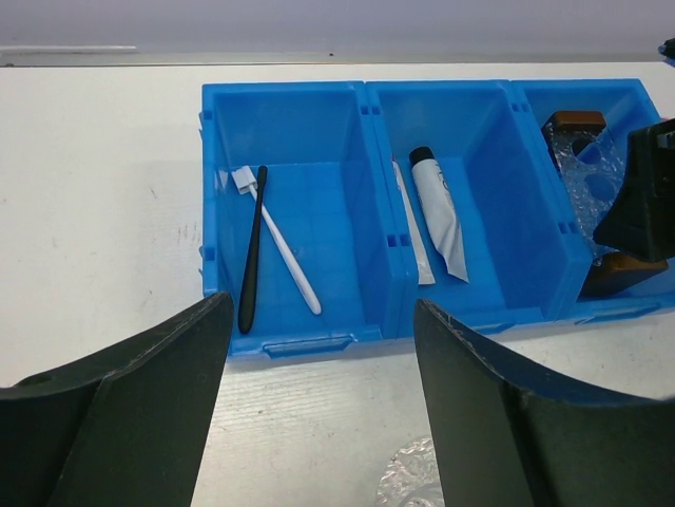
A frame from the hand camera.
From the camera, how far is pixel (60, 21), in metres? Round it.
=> About 0.50 metres.
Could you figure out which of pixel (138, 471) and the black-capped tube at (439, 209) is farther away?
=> The black-capped tube at (439, 209).
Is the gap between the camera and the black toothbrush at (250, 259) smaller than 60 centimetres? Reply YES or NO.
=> YES.
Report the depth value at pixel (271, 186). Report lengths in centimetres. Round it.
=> About 46 centimetres.
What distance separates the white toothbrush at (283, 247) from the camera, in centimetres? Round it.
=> About 42 centimetres.
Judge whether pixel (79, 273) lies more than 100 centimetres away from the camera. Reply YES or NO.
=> NO.
